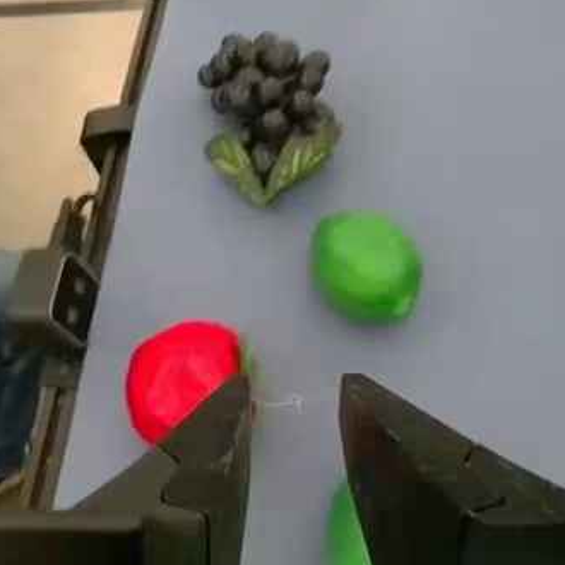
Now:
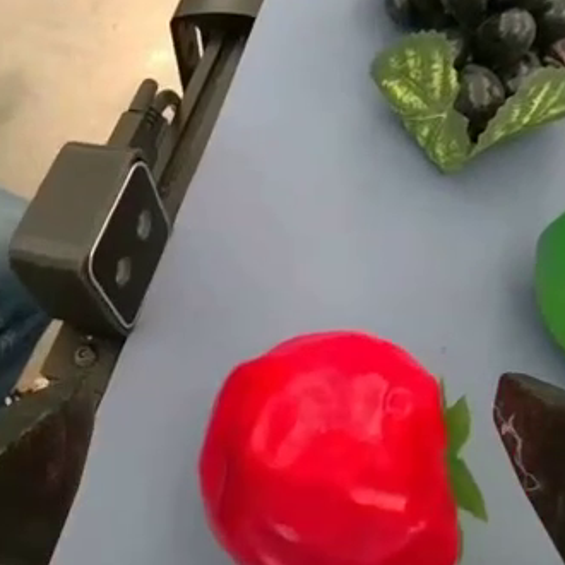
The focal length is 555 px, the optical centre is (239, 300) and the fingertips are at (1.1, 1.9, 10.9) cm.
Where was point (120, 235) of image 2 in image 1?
[66, 295]
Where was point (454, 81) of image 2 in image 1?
[247, 157]
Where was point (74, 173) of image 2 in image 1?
[32, 269]
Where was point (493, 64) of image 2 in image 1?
[268, 141]
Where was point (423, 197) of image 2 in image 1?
[251, 226]
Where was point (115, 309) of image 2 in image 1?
[74, 336]
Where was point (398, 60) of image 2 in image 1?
[217, 148]
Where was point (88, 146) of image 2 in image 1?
[36, 250]
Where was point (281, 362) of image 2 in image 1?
[151, 345]
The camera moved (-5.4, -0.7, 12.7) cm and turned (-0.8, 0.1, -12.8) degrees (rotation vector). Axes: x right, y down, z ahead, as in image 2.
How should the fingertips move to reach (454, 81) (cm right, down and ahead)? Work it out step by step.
Match in image 1: (247, 157)
Lens distortion: small
With the camera's turn undone = (247, 157) rotated by (0.8, -0.1, 12.8) degrees = (279, 154)
Parallax in x = 279 - 454 = -175 px
Pixels from centre = 279 - 239 = 40 px
Depth = (focal length × move right - pixels from centre × move ahead) / parallax = (555 × (-5.4) - 40 × 12.7) / (-175) = (-2997 - 508) / (-175) = -3505 / (-175) = 20.0 cm
Right of the camera = (x - centre x) × depth / focal length = (454 - 239) × 20.0 / 555 = 7.7 cm
Down from the camera = (y - centre y) × depth / focal length = (81 - 300) × 20.0 / 555 = -7.9 cm
From the fingertips = (right, down, depth) - fingertips = (7.7, -7.9, 20.0) - (1.1, 1.9, 10.9) = (6.6, -9.8, 9.1) cm
Between the fingers? no
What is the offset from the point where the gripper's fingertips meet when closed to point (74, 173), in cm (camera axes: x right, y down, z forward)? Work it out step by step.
Match in image 1: (32, 269)
Lens distortion: small
With the camera's turn undone = (32, 269) rotated by (0.8, -0.1, 12.8) degrees = (44, 216)
Parallax in y = 216 - 173 = 43 px
Pixels from centre = 216 - 300 = -84 px
Depth = (focal length × move down - pixels from centre × move ahead) / parallax = (555 × (-0.7) - (-84) × 12.7) / 43 = (-388.5 - (-1066.8)) / 43 = 678.3 / 43 = 15.8 cm
Right of the camera = (x - centre x) × depth / focal length = (74 - 239) × 15.8 / 555 = -4.7 cm
Down from the camera = (y - centre y) × depth / focal length = (173 - 300) × 15.8 / 555 = -3.6 cm
From the fingertips = (right, down, depth) - fingertips = (-4.7, -3.6, 15.8) - (1.1, 1.9, 10.9) = (-5.8, -5.5, 4.9) cm
Between the fingers? no
